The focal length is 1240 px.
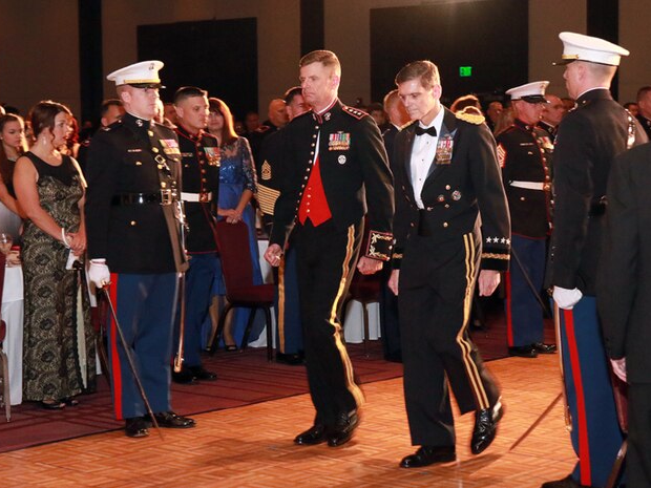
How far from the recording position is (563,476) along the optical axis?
4.93 m

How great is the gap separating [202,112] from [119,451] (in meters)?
2.56

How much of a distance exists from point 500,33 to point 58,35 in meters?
7.41

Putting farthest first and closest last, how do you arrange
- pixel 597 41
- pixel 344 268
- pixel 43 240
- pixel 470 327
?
1. pixel 470 327
2. pixel 43 240
3. pixel 344 268
4. pixel 597 41

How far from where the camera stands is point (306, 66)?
17.7 feet

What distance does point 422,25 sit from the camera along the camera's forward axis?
617 inches

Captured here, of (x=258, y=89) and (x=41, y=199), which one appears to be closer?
(x=41, y=199)

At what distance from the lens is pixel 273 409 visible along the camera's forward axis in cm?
639

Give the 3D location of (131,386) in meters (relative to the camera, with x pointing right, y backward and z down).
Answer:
(-0.91, -5.81, 0.67)

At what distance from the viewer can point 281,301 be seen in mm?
7968

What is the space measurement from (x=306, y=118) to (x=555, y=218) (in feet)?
5.10

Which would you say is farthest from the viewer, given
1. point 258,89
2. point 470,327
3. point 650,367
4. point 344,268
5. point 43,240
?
point 258,89

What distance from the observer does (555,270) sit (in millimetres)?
4424

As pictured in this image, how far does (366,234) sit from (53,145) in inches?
101

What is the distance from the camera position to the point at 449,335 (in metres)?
5.02

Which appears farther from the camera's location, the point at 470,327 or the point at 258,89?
the point at 258,89

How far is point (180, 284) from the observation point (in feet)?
19.7

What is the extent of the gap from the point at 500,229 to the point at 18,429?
258 cm

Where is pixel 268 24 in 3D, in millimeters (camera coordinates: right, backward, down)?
(-791, -17139, -3033)

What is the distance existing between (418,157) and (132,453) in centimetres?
179

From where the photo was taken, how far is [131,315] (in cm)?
578

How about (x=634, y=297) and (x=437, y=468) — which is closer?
(x=634, y=297)

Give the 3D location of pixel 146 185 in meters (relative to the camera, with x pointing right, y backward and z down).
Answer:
(-0.83, -5.77, -0.27)
